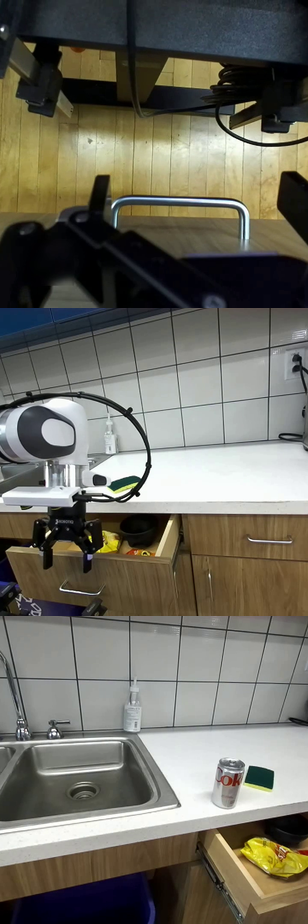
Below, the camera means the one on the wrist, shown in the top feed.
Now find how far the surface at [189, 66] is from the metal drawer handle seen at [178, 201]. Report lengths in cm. 76.2
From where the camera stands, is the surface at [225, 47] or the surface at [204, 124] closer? surface at [225, 47]
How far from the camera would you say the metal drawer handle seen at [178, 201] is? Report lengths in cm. 23.8
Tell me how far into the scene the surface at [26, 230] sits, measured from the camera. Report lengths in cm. 10.4
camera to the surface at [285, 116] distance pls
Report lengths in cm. 24.4
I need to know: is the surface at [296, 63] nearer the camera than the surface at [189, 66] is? Yes.
